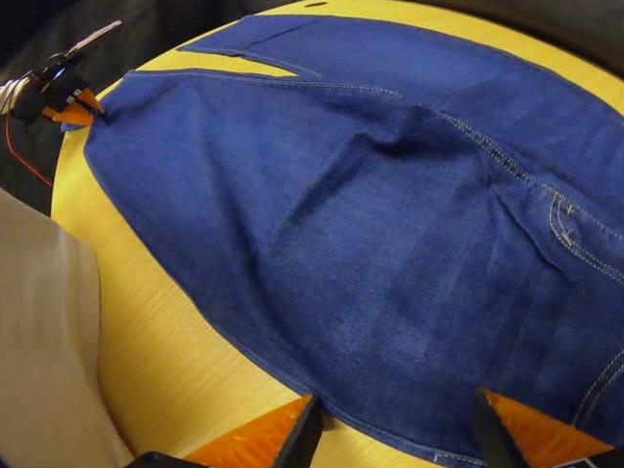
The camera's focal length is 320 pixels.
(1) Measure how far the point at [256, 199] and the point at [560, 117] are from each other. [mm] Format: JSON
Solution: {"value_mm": 244}
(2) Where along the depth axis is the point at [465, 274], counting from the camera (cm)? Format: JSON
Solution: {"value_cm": 14.6}
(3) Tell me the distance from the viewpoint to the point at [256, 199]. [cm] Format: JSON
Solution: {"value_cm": 20.4}
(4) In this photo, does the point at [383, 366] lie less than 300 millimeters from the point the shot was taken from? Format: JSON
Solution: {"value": true}
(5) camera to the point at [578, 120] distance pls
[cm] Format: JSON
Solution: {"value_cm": 16.8}
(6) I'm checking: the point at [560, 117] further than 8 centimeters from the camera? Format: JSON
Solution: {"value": true}
